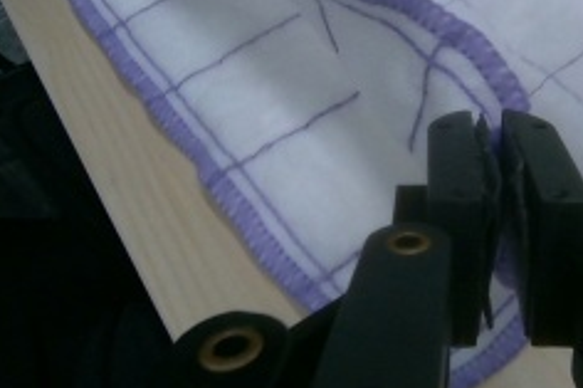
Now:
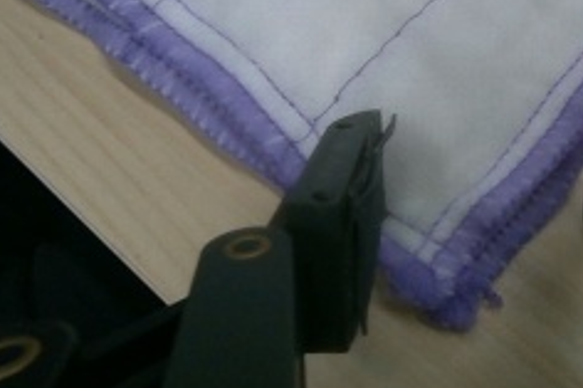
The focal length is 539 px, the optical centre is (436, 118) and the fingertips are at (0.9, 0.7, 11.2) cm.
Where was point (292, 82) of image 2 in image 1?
[311, 241]
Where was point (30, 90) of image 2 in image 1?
[145, 197]
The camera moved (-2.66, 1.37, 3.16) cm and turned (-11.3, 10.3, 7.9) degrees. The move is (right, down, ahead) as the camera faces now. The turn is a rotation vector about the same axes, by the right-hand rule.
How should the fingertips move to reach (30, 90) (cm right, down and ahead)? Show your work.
Match in image 1: (145, 197)
Lens distortion: small
Without the rotation = (145, 197) rotated by (11.3, -10.3, -7.9) degrees = (20, 144)
Shift in y = 144 - 90 = 54 px
Pixels from centre = 144 - 118 = 26 px
Depth = (focal length * move down - pixels from centre * move ahead) / shift = (539 * 1.37 - 26 * 3.16) / 54 = (738.43 - 82.16) / 54 = 656.27 / 54 = 12.2 cm
Right of the camera = (x - centre x) * depth / focal length = (30 - 436) * 12.2 / 539 = -9.2 cm
Down from the camera = (y - centre y) * depth / focal length = (90 - 118) * 12.2 / 539 = -0.6 cm
Offset = (right, down, depth) - fingertips = (-9.2, -0.6, 12.2) - (0.9, 0.7, 11.2) = (-10.1, -1.3, 1.0) cm
Between the fingers? no
